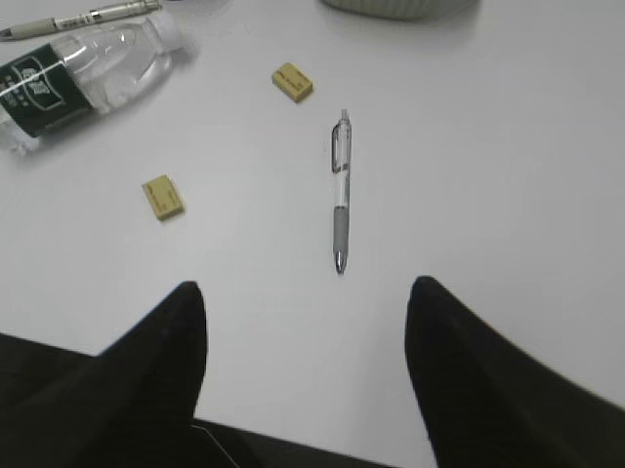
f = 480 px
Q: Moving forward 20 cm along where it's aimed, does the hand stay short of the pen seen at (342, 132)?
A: yes
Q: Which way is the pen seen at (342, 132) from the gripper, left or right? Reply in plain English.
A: Measured against the claw, the pen seen at (342, 132) lies right.
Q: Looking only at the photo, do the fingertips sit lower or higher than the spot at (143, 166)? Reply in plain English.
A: In the photo, the fingertips appear lower than the spot at (143, 166).
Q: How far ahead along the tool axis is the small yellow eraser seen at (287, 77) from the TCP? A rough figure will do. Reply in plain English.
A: The approach-axis offset between the TCP and the small yellow eraser seen at (287, 77) is 34 cm.
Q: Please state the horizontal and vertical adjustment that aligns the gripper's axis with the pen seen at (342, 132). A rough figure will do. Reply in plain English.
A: Aligning the claw with the pen seen at (342, 132) in the tool frame takes 3 cm right and 3 cm down.
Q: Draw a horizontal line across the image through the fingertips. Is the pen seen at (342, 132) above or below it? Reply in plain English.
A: The pen seen at (342, 132) appears above the fingertips in the image.
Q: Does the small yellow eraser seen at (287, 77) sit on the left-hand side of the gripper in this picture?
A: yes
